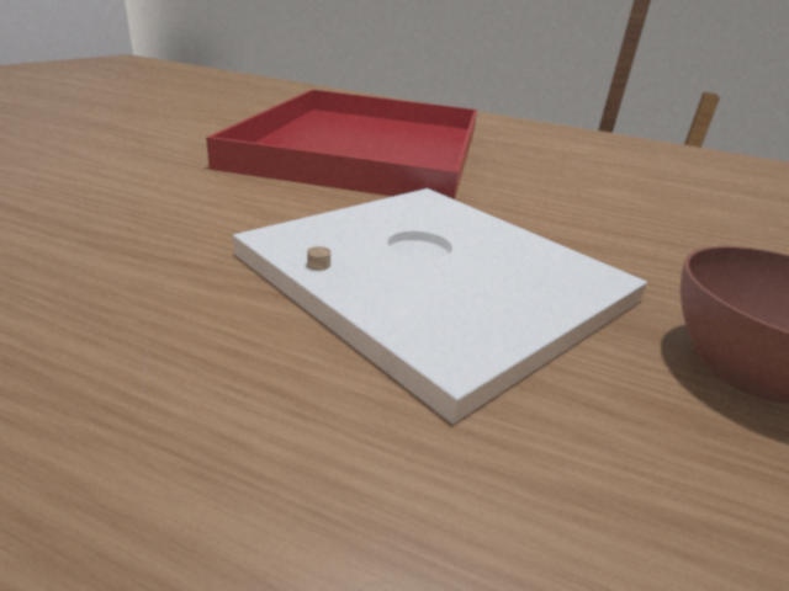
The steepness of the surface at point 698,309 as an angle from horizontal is 75°.
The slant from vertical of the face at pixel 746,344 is 17°.
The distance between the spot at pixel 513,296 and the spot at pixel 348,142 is 384 mm.
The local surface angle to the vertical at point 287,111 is 0°.
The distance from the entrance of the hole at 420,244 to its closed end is 7 mm.
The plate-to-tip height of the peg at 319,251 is 10 mm.
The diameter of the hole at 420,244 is 46 mm.
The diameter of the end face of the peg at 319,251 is 15 mm.
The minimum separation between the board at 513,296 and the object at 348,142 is 7 mm.
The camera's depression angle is 31°.
